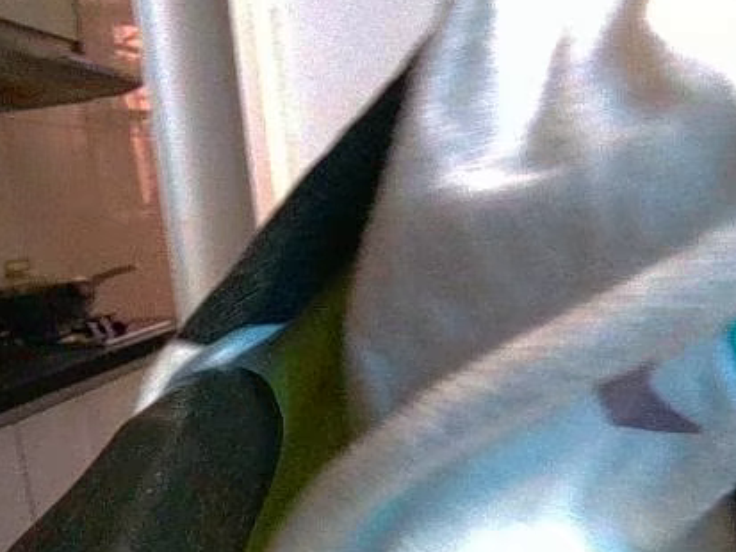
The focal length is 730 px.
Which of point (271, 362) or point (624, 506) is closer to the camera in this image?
point (624, 506)

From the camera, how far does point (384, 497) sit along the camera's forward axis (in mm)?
74

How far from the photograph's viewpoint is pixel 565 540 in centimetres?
7.5

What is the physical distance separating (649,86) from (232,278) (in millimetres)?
56

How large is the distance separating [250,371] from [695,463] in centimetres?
5.6

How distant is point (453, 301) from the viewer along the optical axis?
2.95 inches

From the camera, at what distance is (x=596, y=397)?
71mm

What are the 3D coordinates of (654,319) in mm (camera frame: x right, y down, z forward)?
(25, 4, 62)

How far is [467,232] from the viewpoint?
72 mm

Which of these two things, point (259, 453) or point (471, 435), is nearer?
point (471, 435)

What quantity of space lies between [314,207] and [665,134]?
0.147 feet

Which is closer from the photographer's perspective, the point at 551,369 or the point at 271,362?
the point at 551,369

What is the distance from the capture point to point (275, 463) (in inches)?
3.81

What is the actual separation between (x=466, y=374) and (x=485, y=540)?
0.061 feet

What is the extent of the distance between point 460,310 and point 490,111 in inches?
0.81

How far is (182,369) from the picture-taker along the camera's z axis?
0.306ft

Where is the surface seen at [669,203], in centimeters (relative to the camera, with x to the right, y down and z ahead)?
(2.6, -0.6, 6.1)

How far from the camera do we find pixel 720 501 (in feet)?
0.253

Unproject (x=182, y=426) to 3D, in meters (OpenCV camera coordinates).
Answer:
(-0.020, 0.016, 0.078)

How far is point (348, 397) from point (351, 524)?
0.021 meters

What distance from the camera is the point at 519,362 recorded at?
0.219ft
